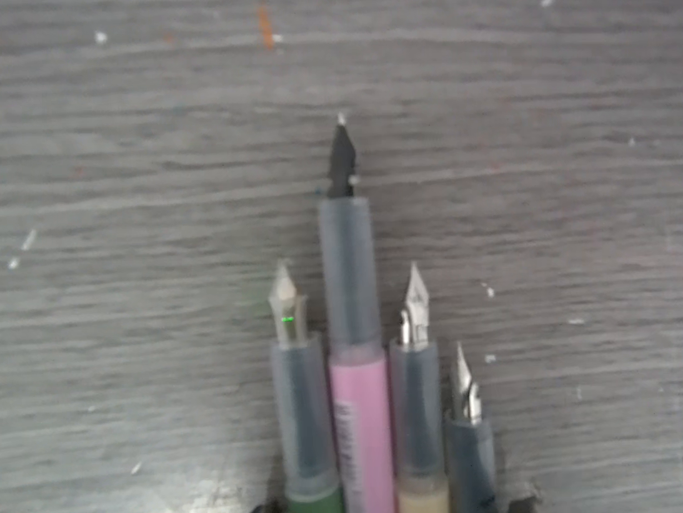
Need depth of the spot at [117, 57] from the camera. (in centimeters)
9.1 centimeters
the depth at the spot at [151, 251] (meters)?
0.094 meters
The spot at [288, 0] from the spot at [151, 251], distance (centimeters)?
5.5 centimeters
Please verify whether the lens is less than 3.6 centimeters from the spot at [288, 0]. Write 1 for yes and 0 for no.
0
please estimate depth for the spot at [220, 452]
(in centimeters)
9.7 centimeters
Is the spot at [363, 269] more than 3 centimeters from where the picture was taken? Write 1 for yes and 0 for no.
1
